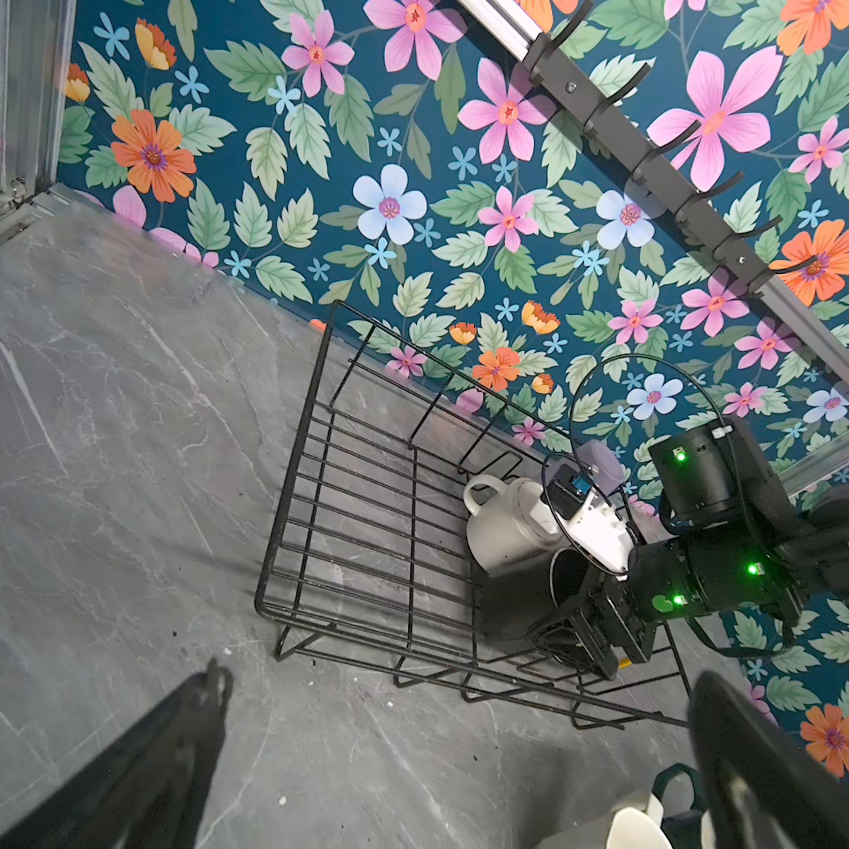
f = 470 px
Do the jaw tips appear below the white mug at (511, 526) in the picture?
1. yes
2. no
1.
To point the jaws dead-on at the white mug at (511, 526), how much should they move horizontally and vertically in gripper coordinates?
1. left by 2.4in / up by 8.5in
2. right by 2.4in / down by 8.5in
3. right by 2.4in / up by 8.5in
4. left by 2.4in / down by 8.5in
2.
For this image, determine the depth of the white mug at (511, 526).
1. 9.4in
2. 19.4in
2.
